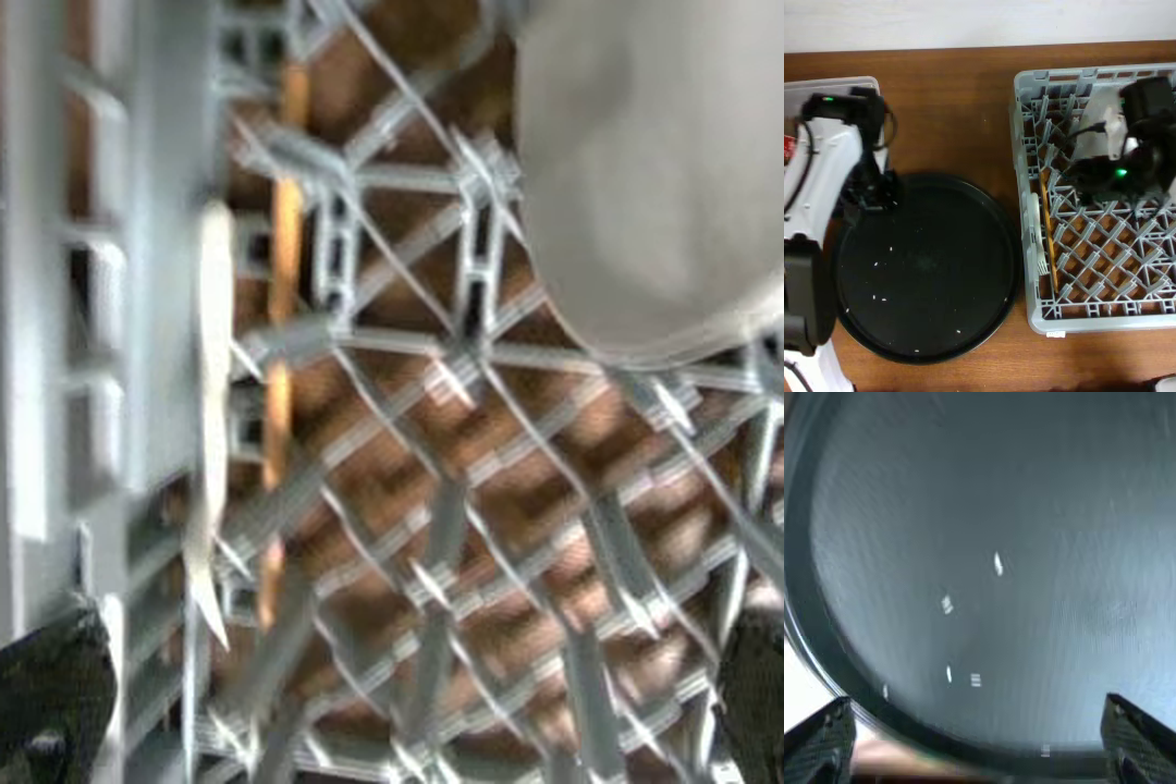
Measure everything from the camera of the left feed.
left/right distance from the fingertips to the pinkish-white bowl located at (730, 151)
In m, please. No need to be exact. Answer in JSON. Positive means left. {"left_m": -0.05}
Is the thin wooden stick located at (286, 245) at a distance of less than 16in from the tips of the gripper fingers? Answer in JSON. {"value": true}
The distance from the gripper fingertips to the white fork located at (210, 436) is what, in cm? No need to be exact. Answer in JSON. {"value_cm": 19}
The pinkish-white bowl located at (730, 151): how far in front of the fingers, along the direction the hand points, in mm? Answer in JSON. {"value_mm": 57}
